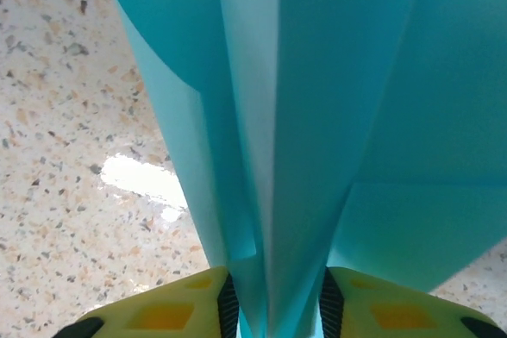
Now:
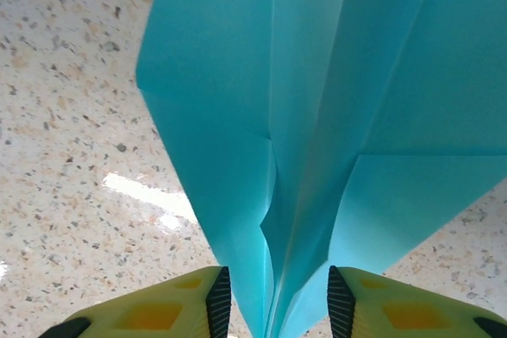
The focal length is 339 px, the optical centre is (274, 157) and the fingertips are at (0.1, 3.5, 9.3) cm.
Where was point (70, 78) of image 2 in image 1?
[30, 87]
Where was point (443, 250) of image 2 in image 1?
[475, 288]
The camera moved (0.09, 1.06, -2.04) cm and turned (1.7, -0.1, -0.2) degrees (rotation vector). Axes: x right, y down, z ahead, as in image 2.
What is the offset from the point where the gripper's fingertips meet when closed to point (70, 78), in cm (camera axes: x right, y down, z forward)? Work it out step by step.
Match in image 1: (30, 87)
Lens distortion: small
Without the rotation = (30, 87) rotated by (-1.7, 0.1, 0.2) degrees = (33, 97)
Disparity in x = 33 - 70 = -37 px
Pixels from centre = 33 - 274 = -241 px
Depth = (focal length * move right - pixels from centre * move ahead) / disparity = (339 * 0.09 - (-241) * (-2.04)) / (-37) = (30.51 - 491.64) / (-37) = -461.13 / (-37) = 12.5 cm
Right of the camera = (x - centre x) * depth / focal length = (70 - 274) * 12.5 / 339 = -7.5 cm
Down from the camera = (y - centre y) * depth / focal length = (78 - 157) * 12.5 / 339 = -2.9 cm
From the fingertips = (right, down, depth) - fingertips = (-7.5, -2.9, 12.5) - (0.1, 3.5, 9.3) = (-7.6, -6.4, 3.2) cm
Between the fingers? no
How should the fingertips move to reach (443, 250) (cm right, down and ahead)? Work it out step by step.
Match in image 1: (475, 288)
Lens distortion: small
Without the rotation = (475, 288) rotated by (-1.7, 0.1, 0.2) degrees = (478, 301)
Disparity in y = 301 - 250 = 51 px
Pixels from centre = 301 - 157 = 144 px
Depth = (focal length * move down - pixels from centre * move ahead) / disparity = (339 * 1.06 - 144 * (-2.04)) / 51 = (359.34 - (-293.76)) / 51 = 653.1 / 51 = 12.8 cm
Right of the camera = (x - centre x) * depth / focal length = (443 - 274) * 12.8 / 339 = 6.4 cm
Down from the camera = (y - centre y) * depth / focal length = (250 - 157) * 12.8 / 339 = 3.5 cm
From the fingertips = (right, down, depth) - fingertips = (6.4, 3.5, 12.8) - (0.1, 3.5, 9.3) = (6.3, 0.0, 3.5) cm
Between the fingers? no
